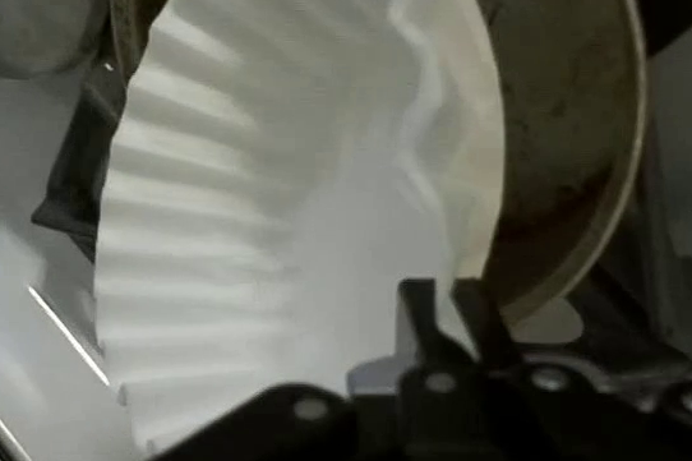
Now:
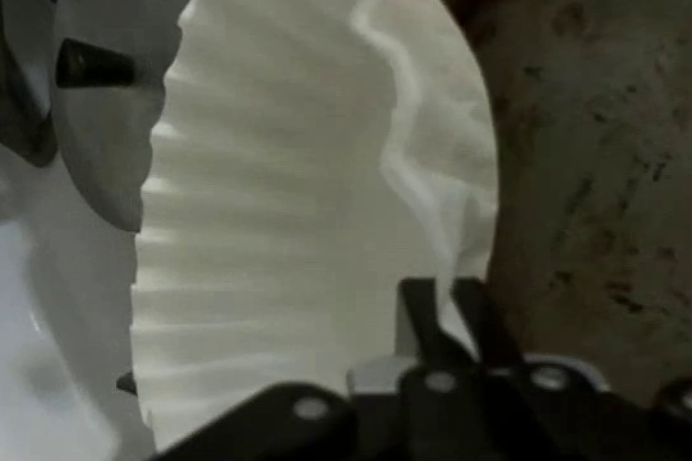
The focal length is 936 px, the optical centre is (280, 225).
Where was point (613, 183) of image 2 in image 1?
hidden
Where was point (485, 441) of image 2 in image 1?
on the gripper
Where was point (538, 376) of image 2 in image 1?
on the gripper
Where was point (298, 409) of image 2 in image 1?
on the gripper
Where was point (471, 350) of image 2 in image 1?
on the gripper
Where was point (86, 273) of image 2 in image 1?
out of view
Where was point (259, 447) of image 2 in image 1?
on the gripper
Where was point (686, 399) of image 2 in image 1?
on the gripper
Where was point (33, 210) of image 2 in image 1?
out of view
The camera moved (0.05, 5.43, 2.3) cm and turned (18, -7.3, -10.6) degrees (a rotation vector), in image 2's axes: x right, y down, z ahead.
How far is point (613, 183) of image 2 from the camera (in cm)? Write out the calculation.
In image 1: hidden, so can't triangulate
Estimated depth ≈ 25.4 cm
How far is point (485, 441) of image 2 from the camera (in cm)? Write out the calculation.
In image 1: it moves with the camera, so can't triangulate
Estimated depth ≈ 10.7 cm
